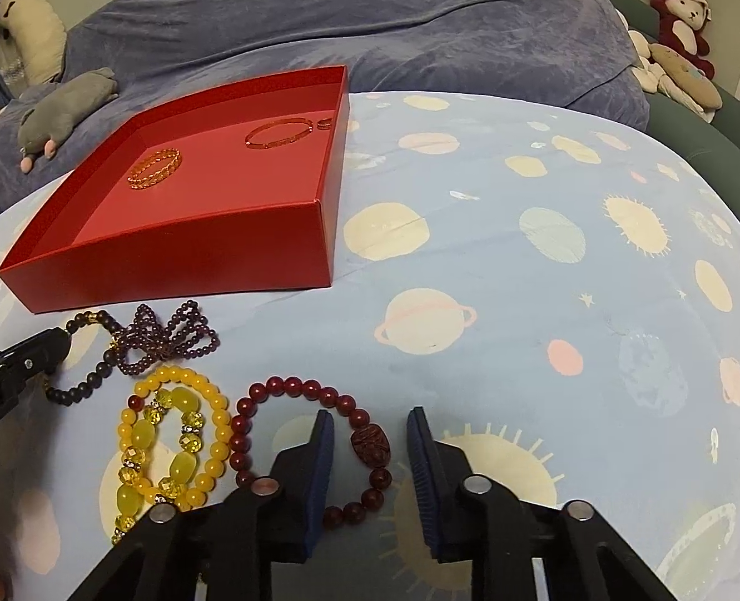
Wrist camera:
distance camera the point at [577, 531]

5.2 centimeters.

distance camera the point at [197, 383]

13.4 centimeters.

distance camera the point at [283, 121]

29.2 centimeters.

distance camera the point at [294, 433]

12.3 centimeters.

